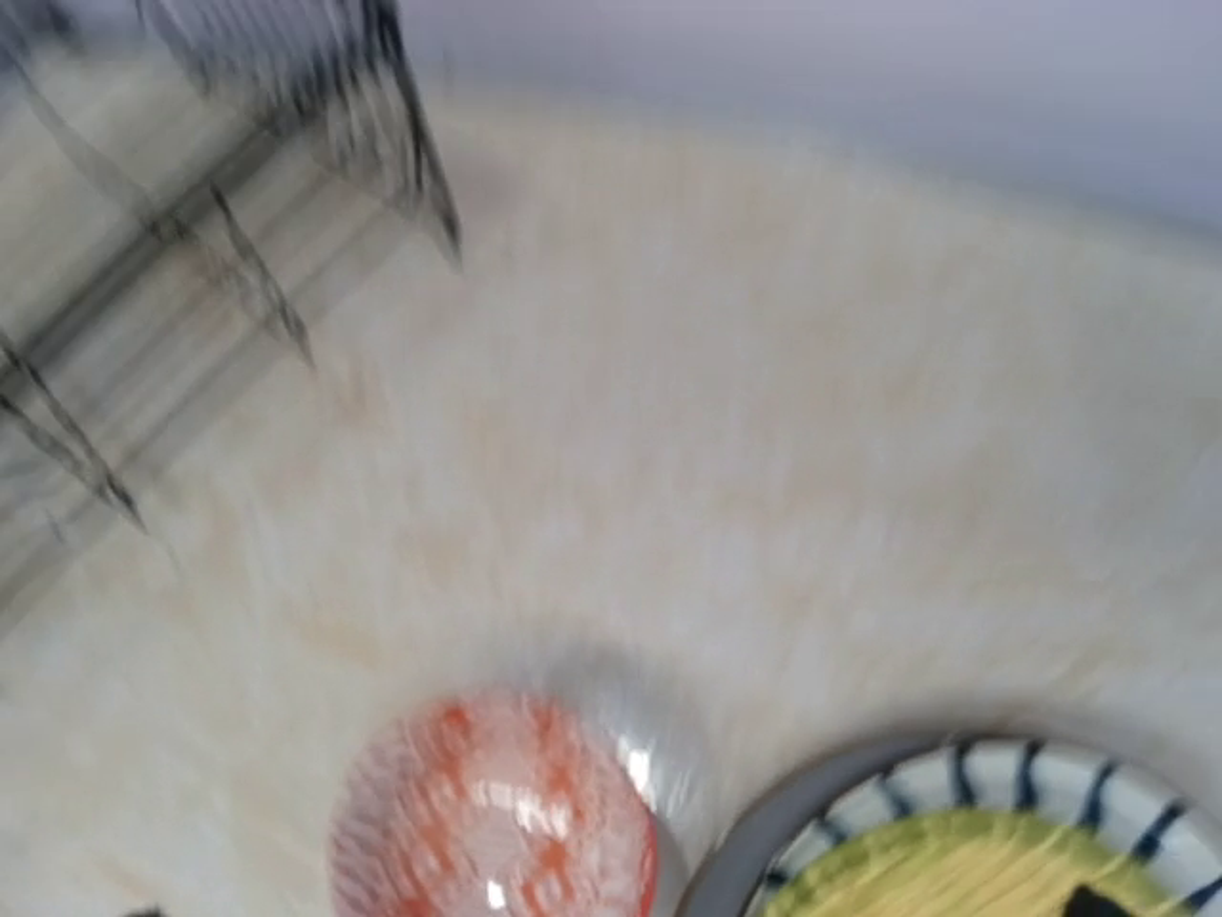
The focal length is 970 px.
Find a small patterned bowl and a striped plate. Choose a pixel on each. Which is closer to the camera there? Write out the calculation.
Small patterned bowl: at (485, 807), depth ≈ 37.2 cm
Striped plate: at (1066, 784), depth ≈ 32.2 cm
Depths: 32.2 < 37.2
Answer: striped plate
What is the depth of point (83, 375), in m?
0.520
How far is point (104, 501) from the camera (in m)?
0.479
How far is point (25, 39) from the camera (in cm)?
70.0
